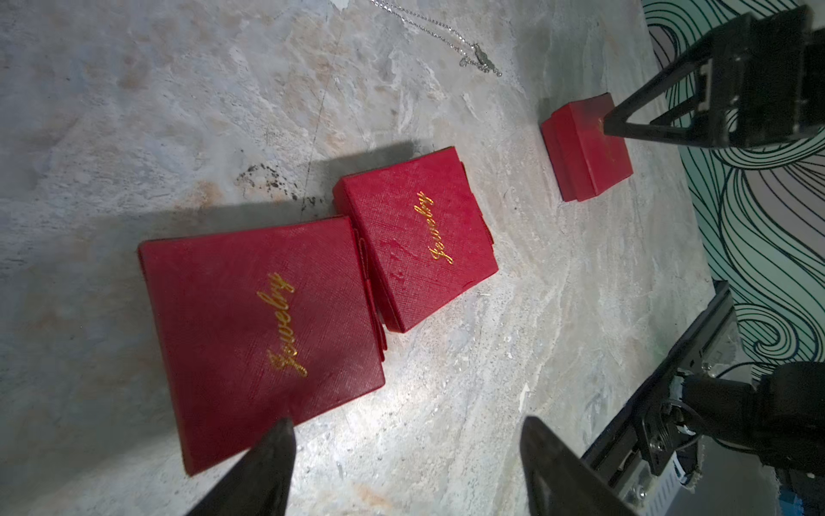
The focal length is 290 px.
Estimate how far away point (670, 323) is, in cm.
39.4
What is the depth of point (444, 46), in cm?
24.5
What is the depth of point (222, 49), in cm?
16.2
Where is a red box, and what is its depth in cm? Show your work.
Position in the image: (410, 205)
Edges: (391, 166), (447, 302)
Size in the image = sqrt((447 - 391)^2 + (302 - 166)^2) = 147 px
Actual size ≈ 8.2 cm
Depth = focal length * actual size / size in the image = 290 * 8.2 / 147 = 16.2 cm
